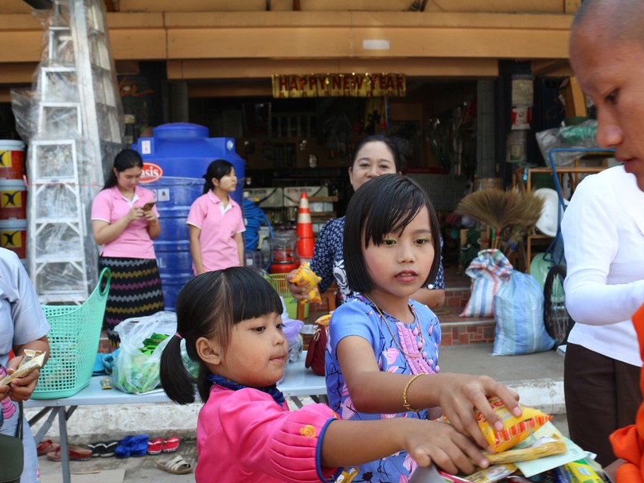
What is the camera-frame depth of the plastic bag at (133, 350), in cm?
302.5
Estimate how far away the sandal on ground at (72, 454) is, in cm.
434.8
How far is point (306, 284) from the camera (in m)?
2.58
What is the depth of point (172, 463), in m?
4.12
